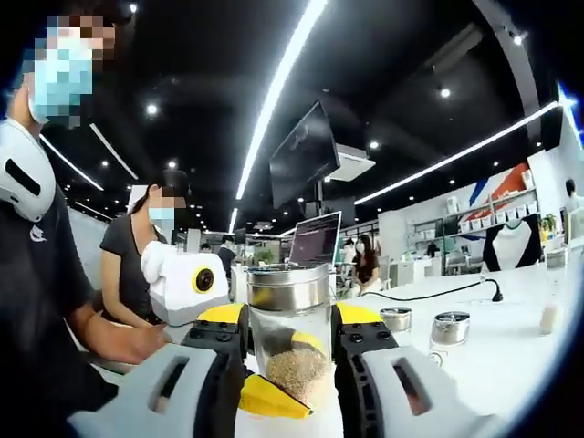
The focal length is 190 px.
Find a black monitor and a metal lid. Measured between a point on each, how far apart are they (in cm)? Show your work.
Black monitor: at (307, 157), depth ~ 84.4 cm
Metal lid: at (278, 287), depth ~ 8.9 cm
Offset in the image plane ~ 32.1 cm
Depth offset = 84.4 - 8.9 = 75.5 cm
Straight-line distance = sqrt(offset in the image plane**2 + depth offset**2) = sqrt(32.1**2 + 75.5**2) = 82.0 cm
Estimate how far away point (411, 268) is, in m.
2.758
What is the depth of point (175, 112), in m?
2.373
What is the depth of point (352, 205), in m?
2.021
